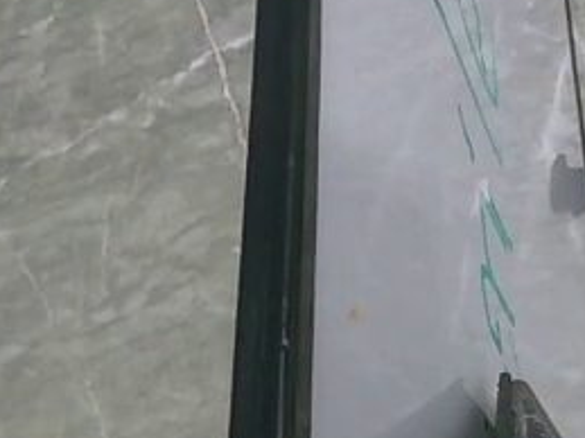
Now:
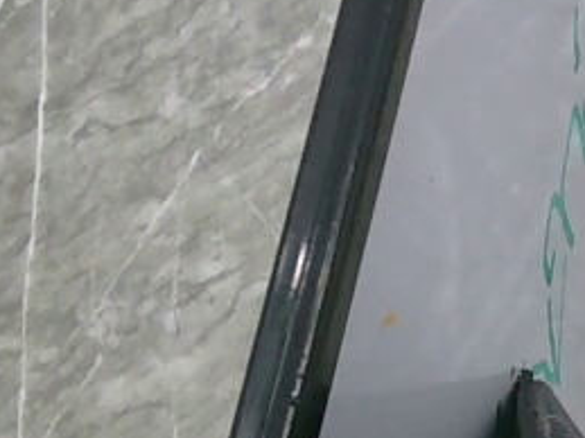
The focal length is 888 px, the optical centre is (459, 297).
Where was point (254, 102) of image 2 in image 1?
[49, 163]
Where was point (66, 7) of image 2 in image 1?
out of view
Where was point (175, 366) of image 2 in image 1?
out of view
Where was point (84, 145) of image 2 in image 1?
out of view
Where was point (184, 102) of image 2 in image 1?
out of view
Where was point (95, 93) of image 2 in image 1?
out of view
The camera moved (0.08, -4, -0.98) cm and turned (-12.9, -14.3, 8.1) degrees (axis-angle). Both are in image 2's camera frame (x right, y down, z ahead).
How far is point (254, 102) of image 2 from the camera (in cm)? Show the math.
Match in image 1: (49, 163)
Lens distortion: small
With the camera's turn undone = (49, 163) rotated by (12.9, 14.3, -8.1) degrees = (253, 12)
Disparity in y = 12 - 102 = -90 px
Pixels from centre = 12 - 297 = -285 px
Depth = (focal length * move down - pixels from centre * move ahead) / disparity = (888 * (-4) - (-285) * (-0.98)) / (-90) = (-3552 - 279.3) / (-90) = -3831.3 / (-90) = 42.6 cm
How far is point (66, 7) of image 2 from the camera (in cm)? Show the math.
Match in image 1: out of view, so can't triangulate
Estimated depth ~ 44.9 cm
